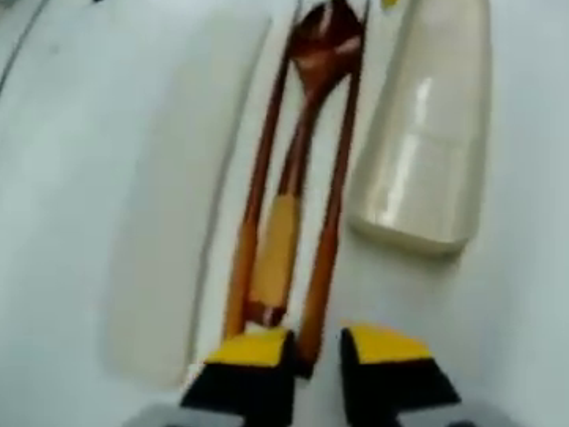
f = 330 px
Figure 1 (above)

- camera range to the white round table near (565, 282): 10.4 cm
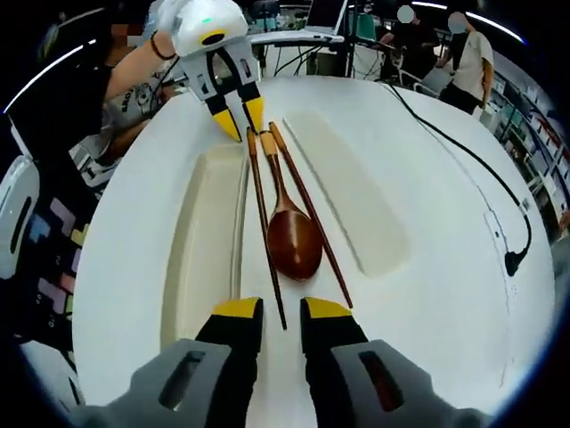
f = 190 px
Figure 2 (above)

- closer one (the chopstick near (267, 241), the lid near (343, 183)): the chopstick
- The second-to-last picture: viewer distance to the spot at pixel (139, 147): 18.1 cm
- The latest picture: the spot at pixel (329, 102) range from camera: 28.6 cm
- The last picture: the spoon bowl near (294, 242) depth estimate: 12.8 cm
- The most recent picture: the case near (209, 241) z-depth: 14.8 cm
